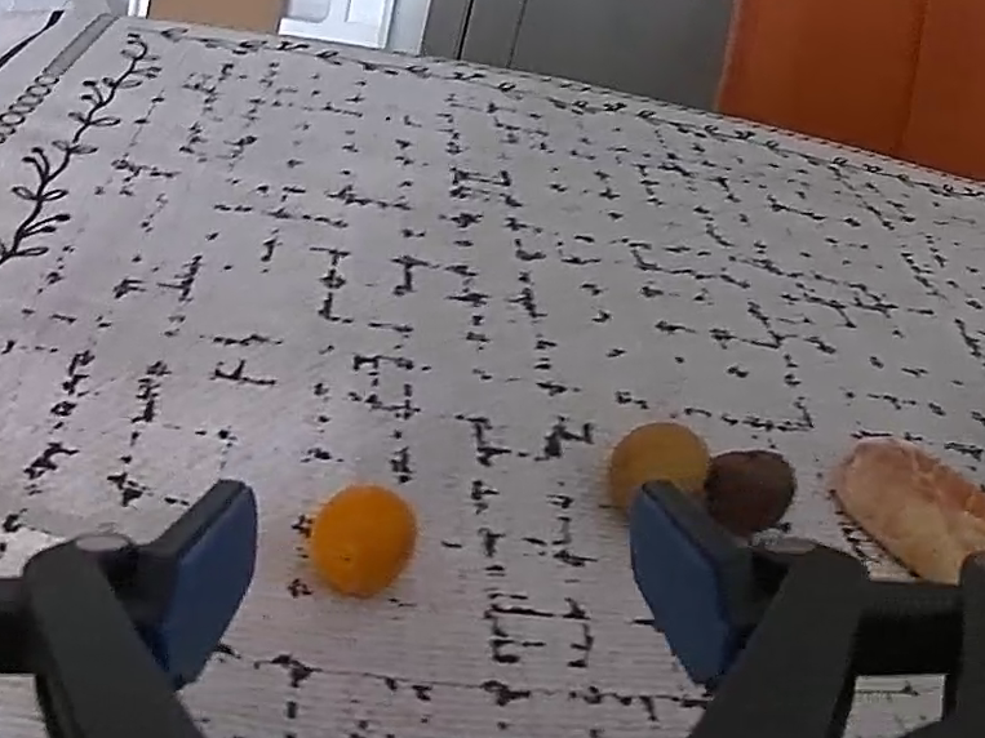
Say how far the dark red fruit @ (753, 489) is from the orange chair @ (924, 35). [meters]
roughly 0.719 meters
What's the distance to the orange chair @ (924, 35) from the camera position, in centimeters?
I'd say 79.8 centimeters.
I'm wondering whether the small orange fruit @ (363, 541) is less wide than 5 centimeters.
Yes.
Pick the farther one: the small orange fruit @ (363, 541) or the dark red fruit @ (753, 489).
The dark red fruit is deeper.
